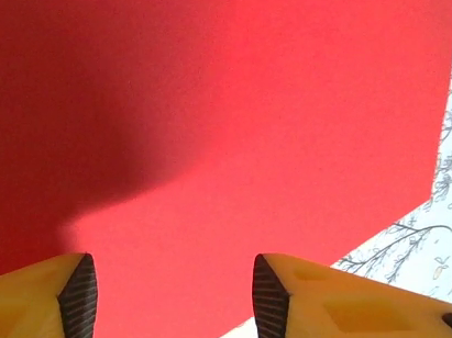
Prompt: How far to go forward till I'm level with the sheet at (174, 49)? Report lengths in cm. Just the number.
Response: 2.7

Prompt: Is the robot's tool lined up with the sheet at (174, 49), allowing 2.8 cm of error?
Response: nope

